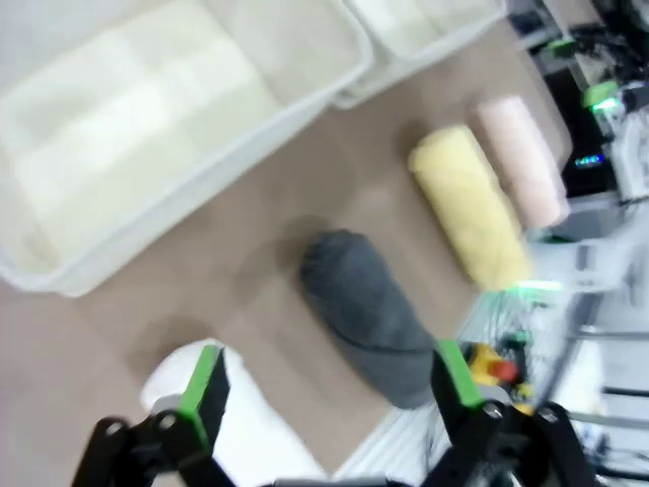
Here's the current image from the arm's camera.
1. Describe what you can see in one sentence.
Rolled cloths in white, dark grey, yellow and pink lie in a row on a brownish surface beside two pale bins, with gripper fingers at the bottom and some blurry equipment on the right.
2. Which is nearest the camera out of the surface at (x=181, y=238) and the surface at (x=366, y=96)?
the surface at (x=181, y=238)
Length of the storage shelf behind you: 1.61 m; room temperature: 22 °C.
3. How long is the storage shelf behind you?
1.61 m
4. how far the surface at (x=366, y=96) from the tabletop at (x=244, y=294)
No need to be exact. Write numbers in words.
two hundred sixty-seven millimetres
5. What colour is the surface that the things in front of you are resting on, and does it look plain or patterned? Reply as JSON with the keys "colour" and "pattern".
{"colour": "brownish tan", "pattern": "plain"}
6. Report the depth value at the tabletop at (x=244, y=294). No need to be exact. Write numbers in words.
three hundred twenty-nine millimetres
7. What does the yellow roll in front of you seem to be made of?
It seems to be made of soft fabric.
